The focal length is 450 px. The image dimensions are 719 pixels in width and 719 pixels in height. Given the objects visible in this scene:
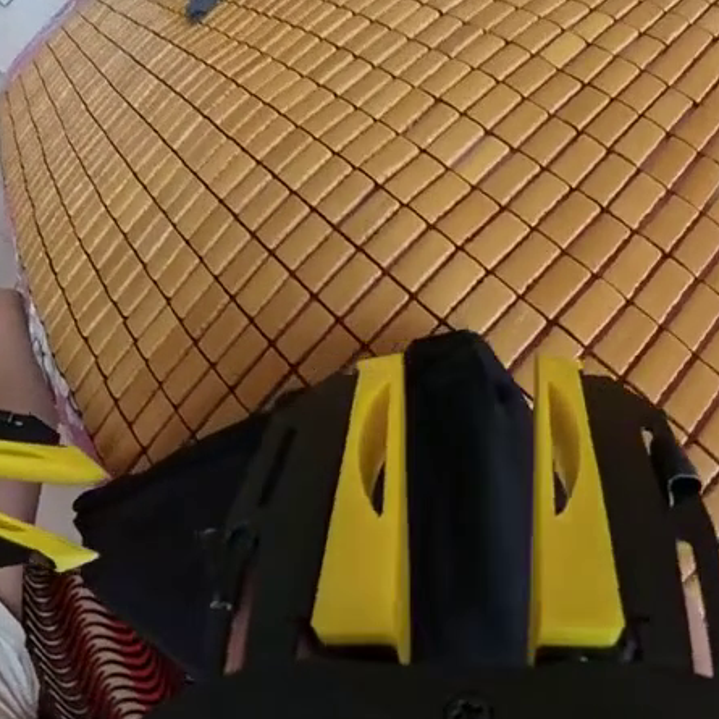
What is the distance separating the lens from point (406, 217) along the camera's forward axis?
0.811ft

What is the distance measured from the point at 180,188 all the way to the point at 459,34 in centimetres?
23.1

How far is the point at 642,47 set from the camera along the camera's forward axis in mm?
220

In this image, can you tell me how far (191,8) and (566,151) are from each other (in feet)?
1.375

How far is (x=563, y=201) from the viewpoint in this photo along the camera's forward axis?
220 mm

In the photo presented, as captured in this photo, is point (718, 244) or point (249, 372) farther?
point (249, 372)

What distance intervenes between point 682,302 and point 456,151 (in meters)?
0.156

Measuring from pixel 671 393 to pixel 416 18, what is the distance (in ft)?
1.047

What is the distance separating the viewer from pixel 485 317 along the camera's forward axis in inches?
8.61

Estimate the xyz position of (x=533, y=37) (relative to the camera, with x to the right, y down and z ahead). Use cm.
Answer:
(10.8, -22.4, 24.9)

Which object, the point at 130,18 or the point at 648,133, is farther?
the point at 130,18

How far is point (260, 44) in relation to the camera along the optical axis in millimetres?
337

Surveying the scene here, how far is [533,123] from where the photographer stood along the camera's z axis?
0.236 metres

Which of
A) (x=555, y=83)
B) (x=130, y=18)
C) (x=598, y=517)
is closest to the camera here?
(x=598, y=517)

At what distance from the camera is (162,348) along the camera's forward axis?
288 millimetres

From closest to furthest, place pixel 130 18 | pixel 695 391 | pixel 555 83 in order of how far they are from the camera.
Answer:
pixel 695 391 → pixel 555 83 → pixel 130 18

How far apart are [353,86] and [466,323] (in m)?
0.198

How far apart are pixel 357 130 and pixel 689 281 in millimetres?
221

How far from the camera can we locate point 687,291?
18.6 cm

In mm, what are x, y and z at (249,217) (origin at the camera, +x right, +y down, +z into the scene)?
(-73, -90, 285)

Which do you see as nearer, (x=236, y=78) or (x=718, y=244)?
(x=718, y=244)

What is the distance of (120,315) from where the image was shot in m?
0.310

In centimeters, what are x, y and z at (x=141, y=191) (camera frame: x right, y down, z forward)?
(-18.0, -13.0, 33.7)
